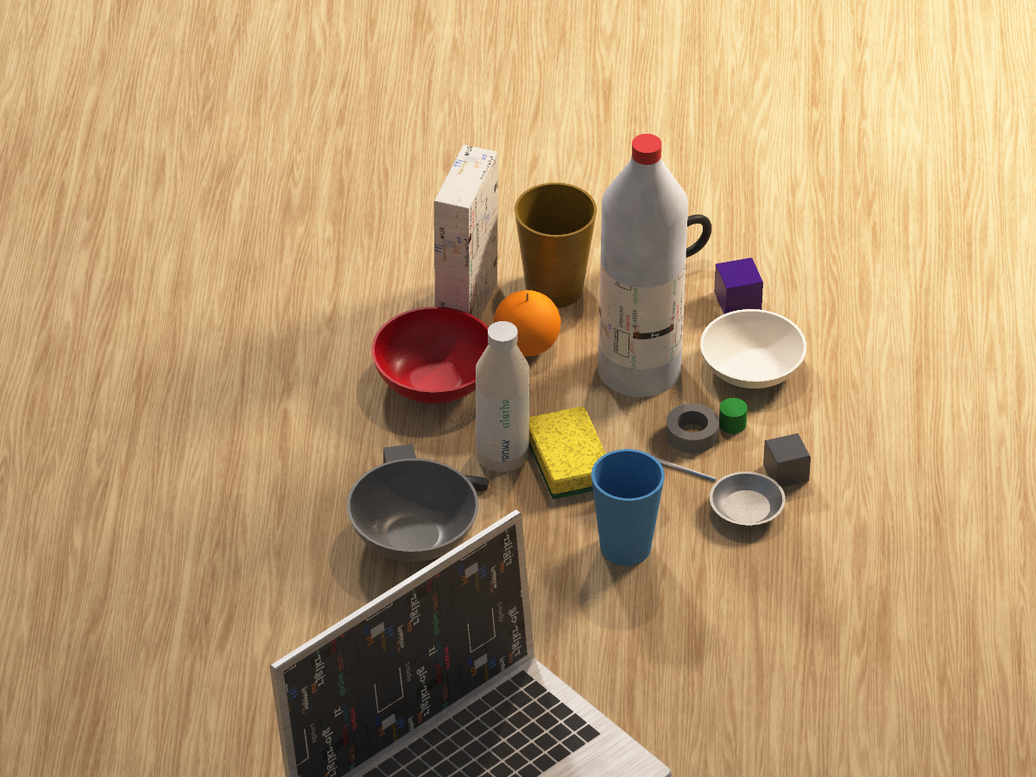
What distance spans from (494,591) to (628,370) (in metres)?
0.435

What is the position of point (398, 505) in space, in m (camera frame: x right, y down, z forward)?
(-0.122, 0.119, 4.430)

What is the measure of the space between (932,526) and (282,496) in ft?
2.176

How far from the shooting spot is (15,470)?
4.476 metres

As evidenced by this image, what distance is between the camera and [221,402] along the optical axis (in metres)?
4.551

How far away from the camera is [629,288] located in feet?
14.626

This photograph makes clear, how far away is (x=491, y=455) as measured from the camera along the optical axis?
4.465 metres

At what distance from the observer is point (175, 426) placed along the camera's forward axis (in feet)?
14.844

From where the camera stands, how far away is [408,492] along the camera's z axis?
443.3 centimetres

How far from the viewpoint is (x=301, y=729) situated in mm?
4076

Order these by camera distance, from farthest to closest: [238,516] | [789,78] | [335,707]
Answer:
1. [789,78]
2. [238,516]
3. [335,707]

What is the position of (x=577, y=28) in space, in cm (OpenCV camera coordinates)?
(6.8, -41.3, 500.4)

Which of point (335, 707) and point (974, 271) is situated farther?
point (974, 271)

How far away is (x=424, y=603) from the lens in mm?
4118

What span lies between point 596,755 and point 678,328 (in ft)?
1.788

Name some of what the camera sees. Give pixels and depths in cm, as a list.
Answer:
- bottle (502, 401): 441.0 cm
- sponge (565, 450): 446.4 cm

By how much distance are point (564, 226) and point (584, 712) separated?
659 millimetres

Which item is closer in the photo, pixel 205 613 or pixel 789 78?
pixel 205 613
